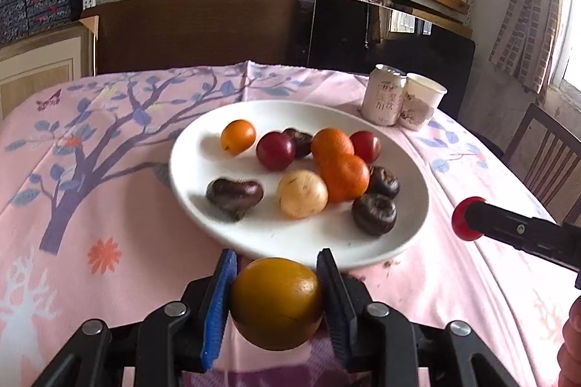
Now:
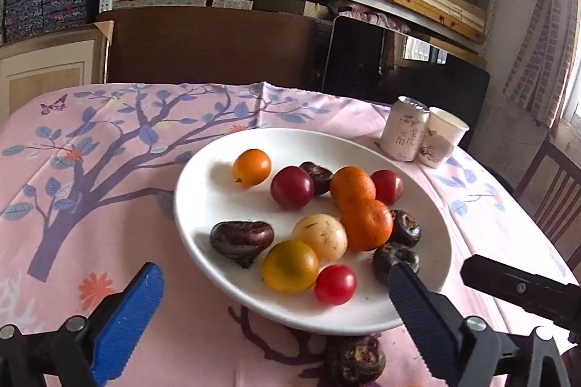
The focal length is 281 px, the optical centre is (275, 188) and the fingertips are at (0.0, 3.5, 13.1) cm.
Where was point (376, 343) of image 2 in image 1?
[361, 286]
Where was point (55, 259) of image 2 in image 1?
[64, 233]
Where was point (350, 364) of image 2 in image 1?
[335, 306]
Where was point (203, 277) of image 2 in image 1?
[200, 231]
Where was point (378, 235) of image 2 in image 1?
[355, 184]
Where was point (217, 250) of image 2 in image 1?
[212, 205]
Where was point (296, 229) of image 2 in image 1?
[280, 185]
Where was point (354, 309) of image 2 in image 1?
[338, 254]
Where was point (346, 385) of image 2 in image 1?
[332, 325]
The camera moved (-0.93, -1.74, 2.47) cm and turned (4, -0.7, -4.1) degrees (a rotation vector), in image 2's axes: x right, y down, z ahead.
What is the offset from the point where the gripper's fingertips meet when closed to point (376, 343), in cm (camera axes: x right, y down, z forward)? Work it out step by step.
Same point in image 1: (361, 286)
Lens distortion: too large to triangulate
Estimated depth ~ 15.2 cm
Right of the camera ~ 6.6 cm
Down from the camera ~ 10.0 cm
Offset = (right, down, depth) - fingertips = (6.6, 10.0, 15.2) - (0.0, 3.5, 13.1) = (6.6, 6.5, 2.1) cm
If I closed now, would that point be between the fingertips? no
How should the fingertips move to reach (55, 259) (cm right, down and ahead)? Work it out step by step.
Same point in image 1: (64, 233)
Lens distortion: too large to triangulate
Estimated depth ~ 16.9 cm
Right of the camera ~ -17.7 cm
Down from the camera ~ 5.8 cm
Offset = (right, down, depth) - fingertips = (-17.7, 5.8, 16.9) - (0.0, 3.5, 13.1) = (-17.7, 2.3, 3.8) cm
If I closed now, would that point be between the fingertips? no
